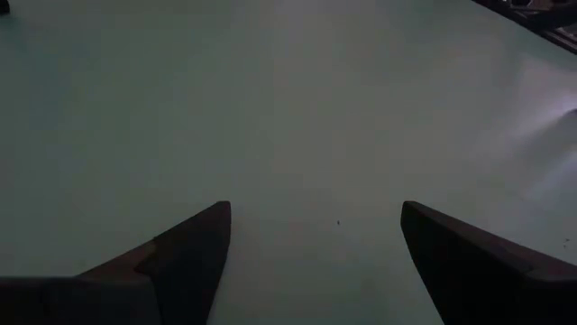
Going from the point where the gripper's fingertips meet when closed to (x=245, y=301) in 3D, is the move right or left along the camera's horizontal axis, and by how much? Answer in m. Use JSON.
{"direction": "left", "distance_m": 0.026}

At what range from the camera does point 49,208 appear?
102 mm

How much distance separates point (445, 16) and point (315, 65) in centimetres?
30.2

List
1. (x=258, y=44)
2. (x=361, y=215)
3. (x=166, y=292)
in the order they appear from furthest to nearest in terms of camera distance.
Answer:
(x=258, y=44) → (x=361, y=215) → (x=166, y=292)

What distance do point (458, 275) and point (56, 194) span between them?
13.4cm

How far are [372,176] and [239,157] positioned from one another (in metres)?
0.07

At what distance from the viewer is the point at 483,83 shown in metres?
0.30

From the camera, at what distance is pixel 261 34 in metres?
0.22

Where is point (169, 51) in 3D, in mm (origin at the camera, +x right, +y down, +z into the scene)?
(-72, -67, 172)

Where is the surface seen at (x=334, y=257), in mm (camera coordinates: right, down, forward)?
(19, 40, 126)

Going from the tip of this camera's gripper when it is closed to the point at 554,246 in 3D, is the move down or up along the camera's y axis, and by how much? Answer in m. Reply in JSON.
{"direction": "down", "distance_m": 0.031}

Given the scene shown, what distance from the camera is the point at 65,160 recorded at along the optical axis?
0.11 meters

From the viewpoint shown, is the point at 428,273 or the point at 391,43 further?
the point at 391,43

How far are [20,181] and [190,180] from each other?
0.191ft

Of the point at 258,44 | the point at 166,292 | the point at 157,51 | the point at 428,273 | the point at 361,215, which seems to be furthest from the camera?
the point at 258,44

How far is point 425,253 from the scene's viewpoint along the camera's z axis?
90 mm

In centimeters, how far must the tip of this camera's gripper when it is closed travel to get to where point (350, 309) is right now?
4.0

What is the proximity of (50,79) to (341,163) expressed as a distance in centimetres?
14.7

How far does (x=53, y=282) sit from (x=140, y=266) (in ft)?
0.08

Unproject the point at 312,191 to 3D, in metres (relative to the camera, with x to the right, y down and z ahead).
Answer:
(0.010, 0.013, 0.144)

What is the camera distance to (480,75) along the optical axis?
310mm

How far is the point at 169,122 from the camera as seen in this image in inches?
5.55

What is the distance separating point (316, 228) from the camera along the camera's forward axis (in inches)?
5.17

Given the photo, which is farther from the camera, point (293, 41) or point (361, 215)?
point (293, 41)

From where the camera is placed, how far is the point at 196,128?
144 millimetres

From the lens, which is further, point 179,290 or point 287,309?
point 287,309

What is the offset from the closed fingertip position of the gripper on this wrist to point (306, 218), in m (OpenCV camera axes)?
(-0.003, 0.005, 0.023)
